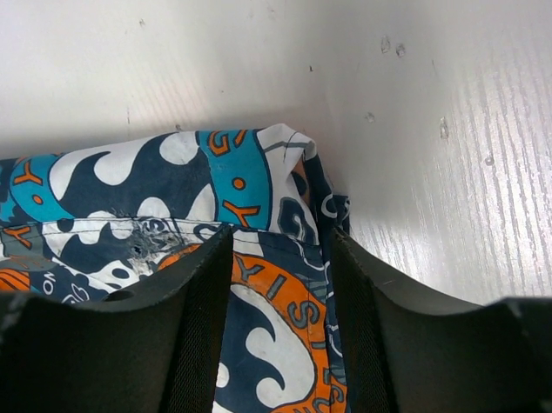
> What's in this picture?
A patterned cloth in navy, teal, orange and white lies on a pale, scuffed surface, with two dark gripper fingers in front of it.
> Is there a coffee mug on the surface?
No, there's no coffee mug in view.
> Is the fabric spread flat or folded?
Folded over
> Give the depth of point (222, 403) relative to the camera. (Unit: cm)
about 23.4 centimeters
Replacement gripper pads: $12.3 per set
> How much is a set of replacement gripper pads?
A set costs $12.3.
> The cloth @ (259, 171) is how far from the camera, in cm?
about 16.0 centimeters
